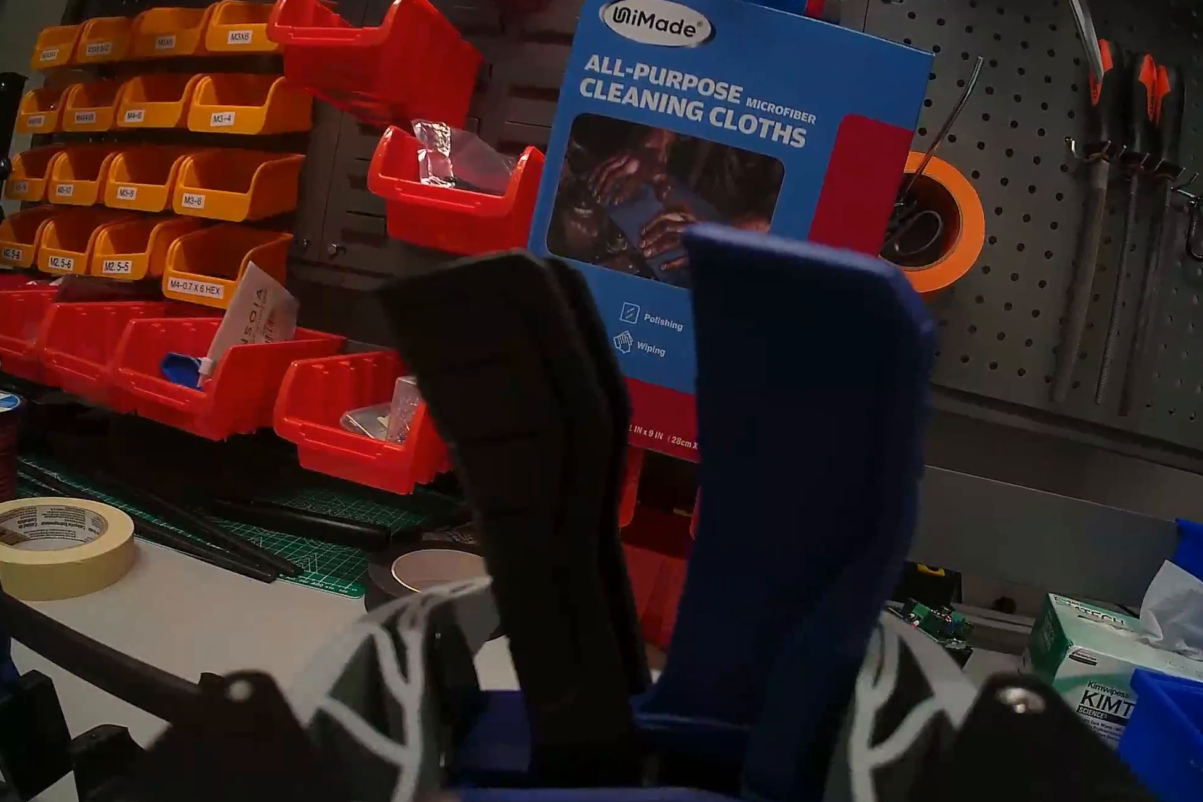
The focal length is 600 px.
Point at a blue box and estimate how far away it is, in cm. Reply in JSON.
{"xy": [706, 106], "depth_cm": 28.9}
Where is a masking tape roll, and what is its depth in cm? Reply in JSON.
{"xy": [44, 564], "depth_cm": 29.2}
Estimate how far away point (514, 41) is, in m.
0.505
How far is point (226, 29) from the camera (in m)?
0.461
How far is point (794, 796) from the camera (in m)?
0.096
